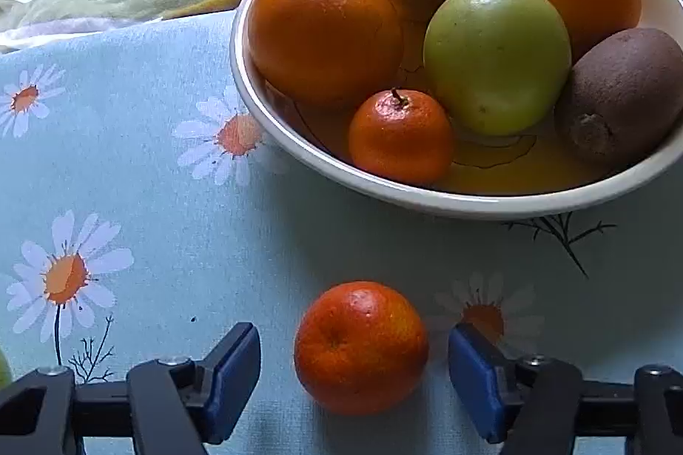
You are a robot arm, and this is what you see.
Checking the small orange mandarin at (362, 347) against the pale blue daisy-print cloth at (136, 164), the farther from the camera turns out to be the pale blue daisy-print cloth.
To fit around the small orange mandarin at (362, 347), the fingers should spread 0.037 metres.
